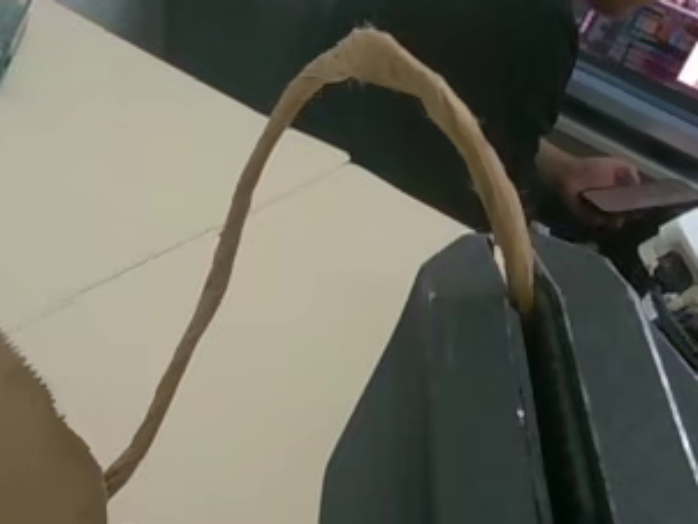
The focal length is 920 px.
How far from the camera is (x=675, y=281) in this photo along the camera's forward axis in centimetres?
52.0

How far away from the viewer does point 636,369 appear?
0.068 meters

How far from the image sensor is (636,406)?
65 millimetres

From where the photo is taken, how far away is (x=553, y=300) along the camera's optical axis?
0.076 meters

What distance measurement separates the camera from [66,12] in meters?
0.943

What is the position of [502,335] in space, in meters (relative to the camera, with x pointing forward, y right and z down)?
(0.071, 0.012, 0.006)

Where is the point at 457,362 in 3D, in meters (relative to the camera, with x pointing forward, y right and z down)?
(0.068, 0.008, 0.007)

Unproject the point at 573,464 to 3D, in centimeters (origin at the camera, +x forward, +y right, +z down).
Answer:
(6.3, 1.5, 1.4)

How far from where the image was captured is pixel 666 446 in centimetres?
6.3

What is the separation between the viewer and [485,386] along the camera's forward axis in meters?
0.066

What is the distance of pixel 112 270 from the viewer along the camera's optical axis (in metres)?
0.545

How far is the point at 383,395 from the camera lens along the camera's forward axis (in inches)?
2.82
